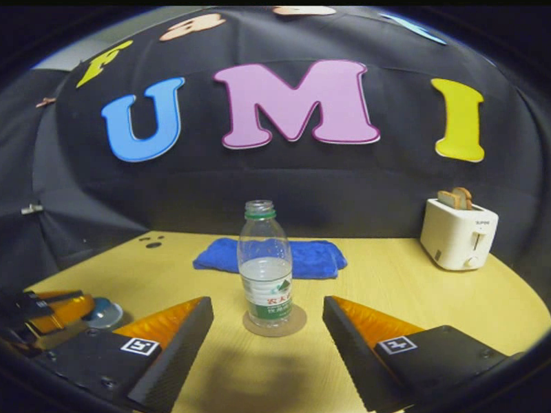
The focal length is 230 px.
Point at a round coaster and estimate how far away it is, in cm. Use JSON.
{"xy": [292, 325], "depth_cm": 31.3}
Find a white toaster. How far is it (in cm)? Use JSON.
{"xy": [448, 241], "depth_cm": 37.6}
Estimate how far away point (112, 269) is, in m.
0.561
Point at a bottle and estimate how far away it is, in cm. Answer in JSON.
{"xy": [264, 248], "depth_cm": 24.7}
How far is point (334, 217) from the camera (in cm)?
61.6
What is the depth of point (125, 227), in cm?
80.8
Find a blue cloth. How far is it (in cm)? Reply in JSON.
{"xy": [317, 257], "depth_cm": 51.4}
